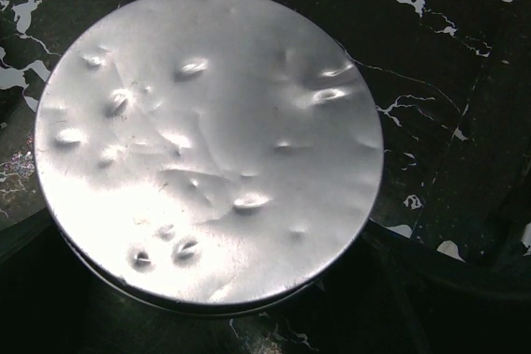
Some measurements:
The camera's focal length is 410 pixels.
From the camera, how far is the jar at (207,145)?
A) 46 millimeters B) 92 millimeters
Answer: B
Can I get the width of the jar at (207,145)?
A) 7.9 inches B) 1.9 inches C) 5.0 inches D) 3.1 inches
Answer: D
